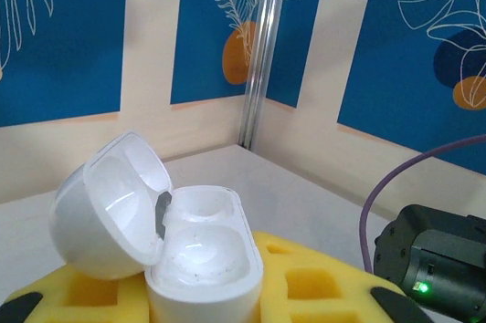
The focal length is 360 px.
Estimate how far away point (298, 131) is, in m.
0.901
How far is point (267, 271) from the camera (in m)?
0.071
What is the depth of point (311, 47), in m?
0.847
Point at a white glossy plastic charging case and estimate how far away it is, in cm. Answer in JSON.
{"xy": [205, 268], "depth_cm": 6.5}
